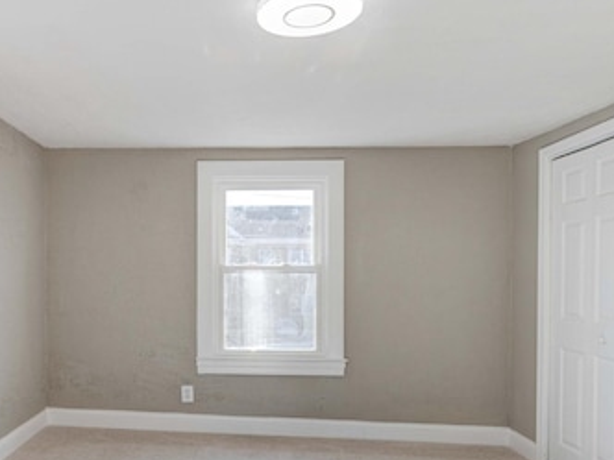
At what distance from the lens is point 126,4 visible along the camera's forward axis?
2085 millimetres

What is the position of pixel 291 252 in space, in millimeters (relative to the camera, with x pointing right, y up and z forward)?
(-138, -178, 4417)

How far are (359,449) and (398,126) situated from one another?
7.27ft

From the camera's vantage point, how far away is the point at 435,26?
2.44 m

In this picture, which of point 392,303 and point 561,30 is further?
point 392,303

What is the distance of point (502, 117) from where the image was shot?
3768 millimetres

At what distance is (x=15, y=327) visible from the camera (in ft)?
12.0

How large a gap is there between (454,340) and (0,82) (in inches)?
137

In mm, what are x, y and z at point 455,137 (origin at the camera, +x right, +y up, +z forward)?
(976, 609, 4236)

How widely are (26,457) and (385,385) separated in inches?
103

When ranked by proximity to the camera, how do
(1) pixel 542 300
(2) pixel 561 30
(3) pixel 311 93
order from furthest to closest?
(1) pixel 542 300
(3) pixel 311 93
(2) pixel 561 30

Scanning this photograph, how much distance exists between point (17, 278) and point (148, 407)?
141cm

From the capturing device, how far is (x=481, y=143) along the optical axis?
4412 millimetres

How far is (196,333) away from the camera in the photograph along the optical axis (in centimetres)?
427

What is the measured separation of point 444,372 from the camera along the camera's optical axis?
173 inches

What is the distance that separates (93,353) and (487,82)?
323 cm

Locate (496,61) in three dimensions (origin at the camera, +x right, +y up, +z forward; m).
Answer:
(0.82, 0.74, 2.86)

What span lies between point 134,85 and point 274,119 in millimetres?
971

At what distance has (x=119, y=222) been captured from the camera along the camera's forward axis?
4.30 metres

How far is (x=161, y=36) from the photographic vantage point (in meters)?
2.36

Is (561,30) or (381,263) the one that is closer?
(561,30)

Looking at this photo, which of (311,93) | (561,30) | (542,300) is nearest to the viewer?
(561,30)
